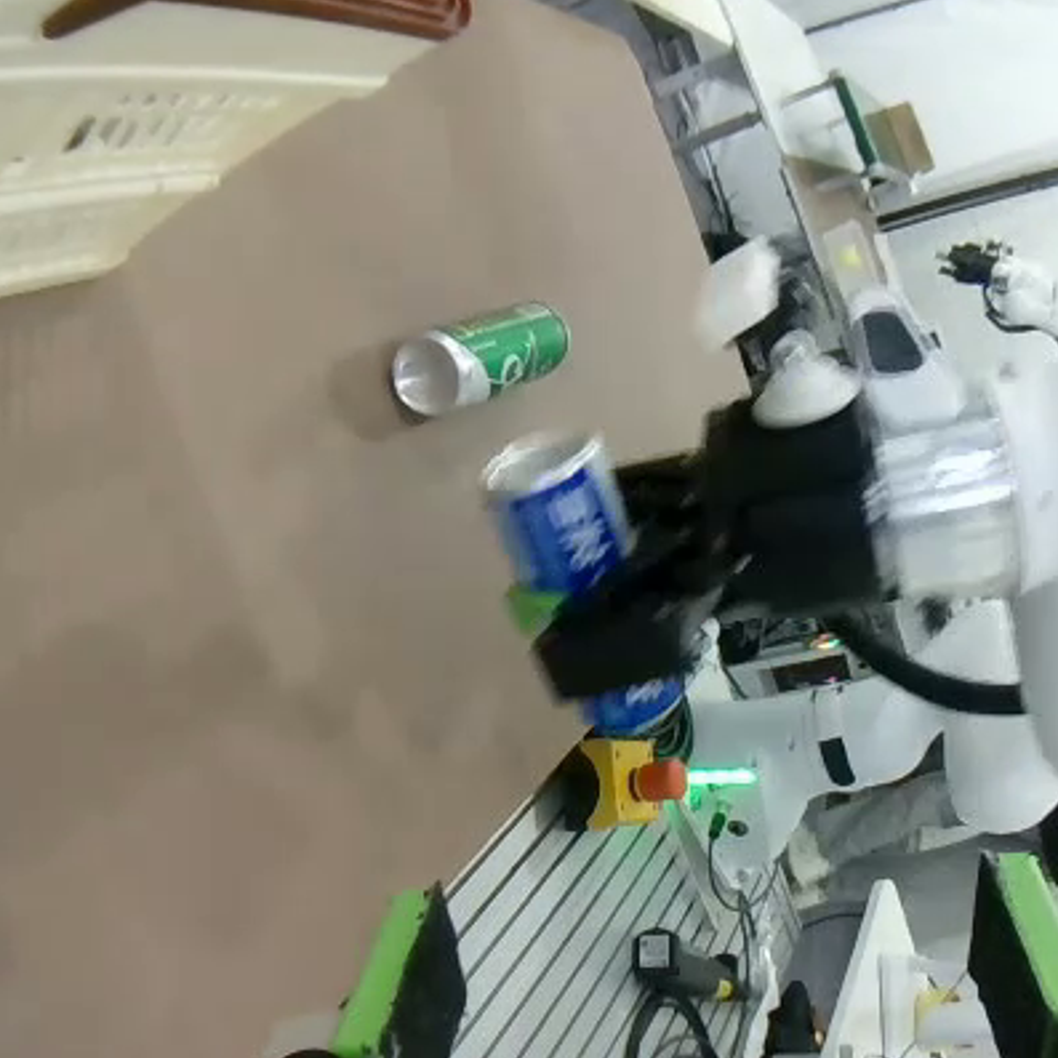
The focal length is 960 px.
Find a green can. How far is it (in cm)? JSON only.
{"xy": [478, 361], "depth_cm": 51.6}
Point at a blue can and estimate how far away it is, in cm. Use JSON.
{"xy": [563, 523], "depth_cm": 38.1}
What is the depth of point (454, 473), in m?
0.566
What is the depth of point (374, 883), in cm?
44.8
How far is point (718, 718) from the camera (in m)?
1.036
